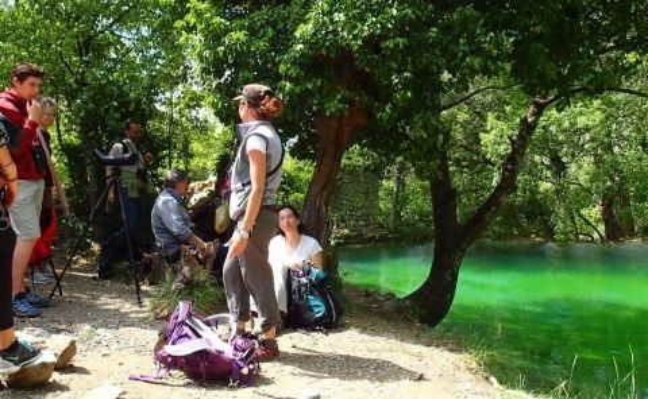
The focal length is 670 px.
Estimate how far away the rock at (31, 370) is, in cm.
349.2
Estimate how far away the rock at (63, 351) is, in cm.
392.6
